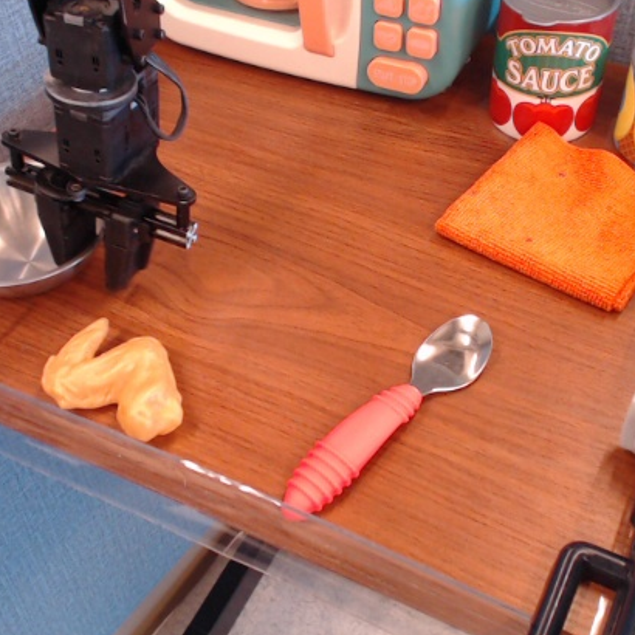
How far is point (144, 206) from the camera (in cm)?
44.7
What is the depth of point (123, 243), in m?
0.449
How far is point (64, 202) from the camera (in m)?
0.455
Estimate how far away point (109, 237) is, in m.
0.450
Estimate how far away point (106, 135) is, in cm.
41.8
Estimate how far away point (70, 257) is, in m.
0.479
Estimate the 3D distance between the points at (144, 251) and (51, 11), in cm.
13.4
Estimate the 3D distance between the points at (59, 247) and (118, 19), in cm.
12.7
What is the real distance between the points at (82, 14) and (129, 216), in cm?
9.5
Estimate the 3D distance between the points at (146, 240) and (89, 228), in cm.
3.4
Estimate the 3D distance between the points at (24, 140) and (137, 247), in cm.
7.5
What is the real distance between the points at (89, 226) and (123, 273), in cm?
4.1
